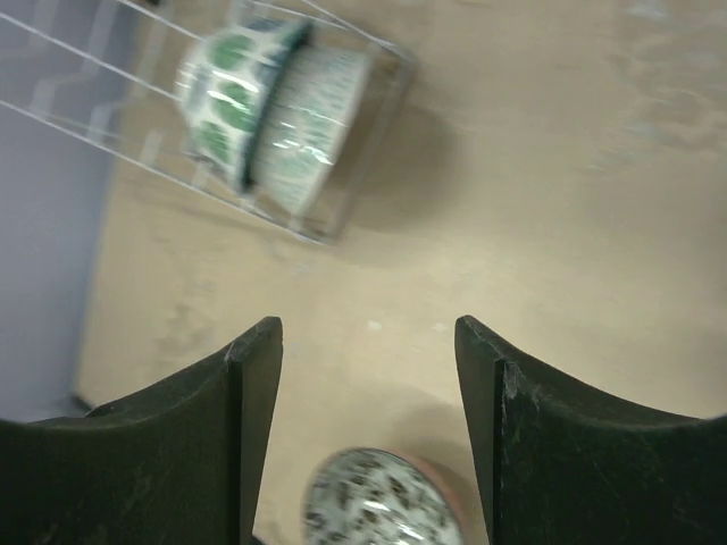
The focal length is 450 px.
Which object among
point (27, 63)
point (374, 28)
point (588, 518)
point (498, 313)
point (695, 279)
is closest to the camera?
point (588, 518)

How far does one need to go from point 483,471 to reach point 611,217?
0.677ft

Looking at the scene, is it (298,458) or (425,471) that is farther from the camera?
(298,458)

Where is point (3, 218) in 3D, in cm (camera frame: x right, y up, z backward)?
(-42.1, 6.9, -50.5)

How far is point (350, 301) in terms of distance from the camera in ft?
1.170

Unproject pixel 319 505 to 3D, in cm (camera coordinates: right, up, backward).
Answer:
(-3.5, -15.6, -30.5)

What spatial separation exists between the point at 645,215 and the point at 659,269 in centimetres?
3.2

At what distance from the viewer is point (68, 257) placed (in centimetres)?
56.7

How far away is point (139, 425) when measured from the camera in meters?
0.061

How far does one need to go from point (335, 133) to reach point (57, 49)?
0.458 metres

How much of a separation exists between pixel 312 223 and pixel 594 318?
0.225 metres

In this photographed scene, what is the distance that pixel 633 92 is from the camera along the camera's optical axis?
25.8 centimetres

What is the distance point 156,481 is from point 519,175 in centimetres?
27.8

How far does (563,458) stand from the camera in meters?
0.066

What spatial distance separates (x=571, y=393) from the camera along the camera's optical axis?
0.082 meters

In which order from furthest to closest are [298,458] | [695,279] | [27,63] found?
[27,63] > [298,458] > [695,279]

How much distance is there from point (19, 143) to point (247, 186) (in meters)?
0.398

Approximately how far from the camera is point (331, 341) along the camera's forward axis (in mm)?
365

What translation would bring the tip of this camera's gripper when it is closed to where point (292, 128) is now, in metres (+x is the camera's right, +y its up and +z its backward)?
(-0.042, 0.099, -0.097)

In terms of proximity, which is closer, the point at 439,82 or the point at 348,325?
the point at 439,82

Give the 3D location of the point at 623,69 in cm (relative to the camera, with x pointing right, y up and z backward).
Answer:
(14.9, 12.4, -26.1)

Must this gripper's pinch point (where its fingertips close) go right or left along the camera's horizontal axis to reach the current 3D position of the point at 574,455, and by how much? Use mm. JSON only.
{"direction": "right", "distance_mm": 30}

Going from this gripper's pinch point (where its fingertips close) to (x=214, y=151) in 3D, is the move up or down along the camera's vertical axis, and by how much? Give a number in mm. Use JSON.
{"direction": "up", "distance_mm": 90}

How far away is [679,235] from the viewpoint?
24.4 cm

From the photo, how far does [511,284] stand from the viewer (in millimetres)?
292

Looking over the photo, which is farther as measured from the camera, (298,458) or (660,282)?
(298,458)

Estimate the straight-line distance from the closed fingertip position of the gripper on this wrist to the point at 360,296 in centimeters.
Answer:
20.2
